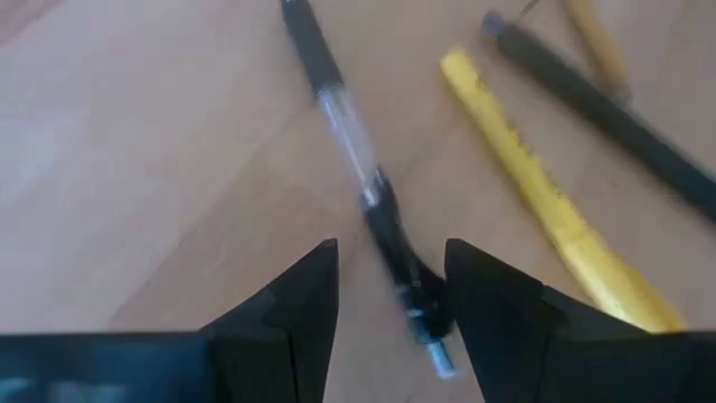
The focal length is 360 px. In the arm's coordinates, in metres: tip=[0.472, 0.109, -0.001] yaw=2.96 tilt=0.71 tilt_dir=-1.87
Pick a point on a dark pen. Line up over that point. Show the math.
Dark pen: at (597, 106)
Where the gripper would land: (391, 262)
Error right in the image ≈ 0.070 m
Error up in the image ≈ 0.052 m
Image right, in the arm's axes = (cos(yaw), sin(yaw)) = (cos(2.96), sin(2.96)) = (-0.984, 0.181)
Image up, in the arm's axes = (-sin(yaw), cos(yaw)) = (-0.181, -0.984)
Move = error right × image right + error up × image up = 0.070 × (-0.984, 0.181) + 0.052 × (-0.181, -0.984) = (-0.078, -0.038) m
Target = tip + move = (0.472, 0.109) + (-0.078, -0.038) = (0.394, 0.071) m
Distance to move = √((-0.078)² + (-0.038)²) = 0.087 m
Lined up to begin with (within 0.02 m)? 0.087 ≥ 0.02, so no
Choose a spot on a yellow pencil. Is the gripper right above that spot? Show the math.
Yellow pencil: at (531, 184)
Where the gripper would land: (391, 262)
Error right in the image ≈ 0.043 m
Error up in the image ≈ 0.023 m
Image right, in the arm's axes = (cos(yaw), sin(yaw)) = (cos(2.96), sin(2.96)) = (-0.984, 0.181)
Image up, in the arm's axes = (-sin(yaw), cos(yaw)) = (-0.181, -0.984)
Move = error right × image right + error up × image up = 0.043 × (-0.984, 0.181) + 0.023 × (-0.181, -0.984) = (-0.046, -0.015) m
Target = tip + move = (0.472, 0.109) + (-0.046, -0.015) = (0.426, 0.094) m
Distance to move = √((-0.046)² + (-0.015)²) = 0.048 m
Lined up (within 0.02 m)? 0.048 ≥ 0.02, so no
